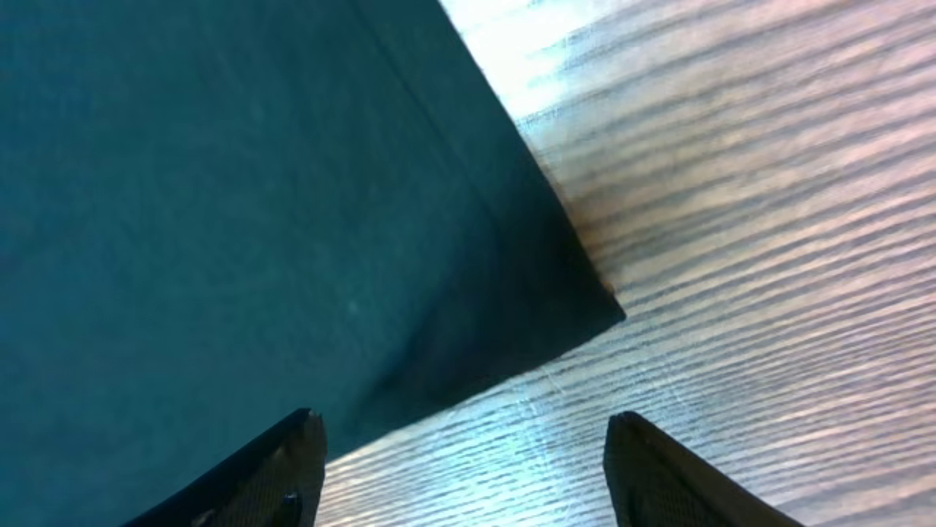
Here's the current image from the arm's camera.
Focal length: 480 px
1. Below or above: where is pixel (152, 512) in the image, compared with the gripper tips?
Below.
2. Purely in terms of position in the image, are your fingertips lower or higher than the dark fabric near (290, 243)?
Lower.
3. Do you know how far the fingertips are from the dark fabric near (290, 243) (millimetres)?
Roughly 83 millimetres.
